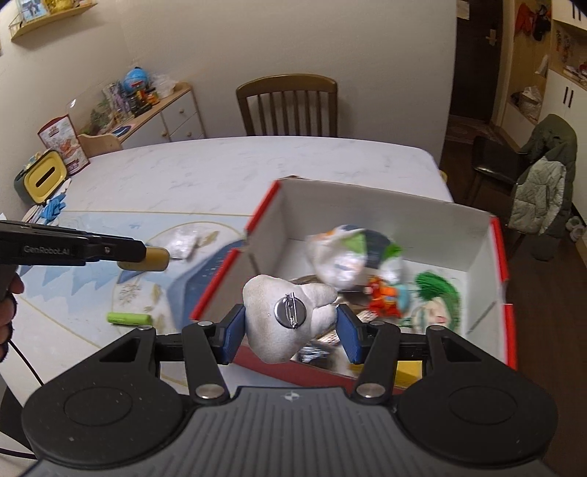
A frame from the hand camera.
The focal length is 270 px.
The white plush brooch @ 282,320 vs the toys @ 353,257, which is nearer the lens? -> The white plush brooch.
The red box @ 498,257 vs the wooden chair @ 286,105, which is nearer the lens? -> The red box.
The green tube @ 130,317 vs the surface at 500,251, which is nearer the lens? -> The surface at 500,251.
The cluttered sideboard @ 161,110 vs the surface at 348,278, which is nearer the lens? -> The surface at 348,278.
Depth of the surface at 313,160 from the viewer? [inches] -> 22.2 in.
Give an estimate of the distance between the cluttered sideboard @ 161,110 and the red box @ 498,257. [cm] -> 126.6 cm.
